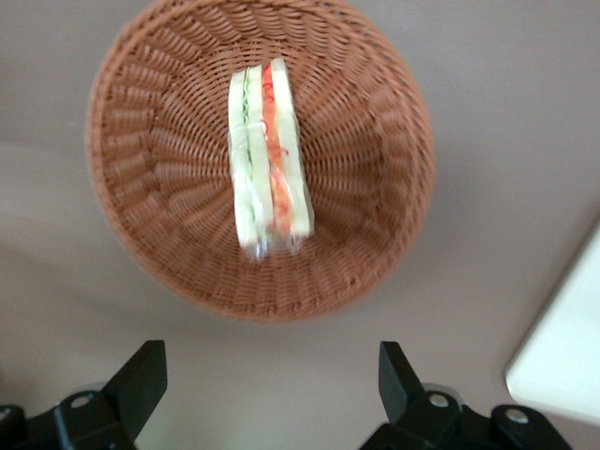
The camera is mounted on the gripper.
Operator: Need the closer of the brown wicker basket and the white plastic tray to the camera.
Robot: the brown wicker basket
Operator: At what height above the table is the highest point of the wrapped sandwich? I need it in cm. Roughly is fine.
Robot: 13 cm
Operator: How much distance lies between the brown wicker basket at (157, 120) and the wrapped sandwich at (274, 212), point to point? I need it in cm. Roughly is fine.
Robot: 18 cm
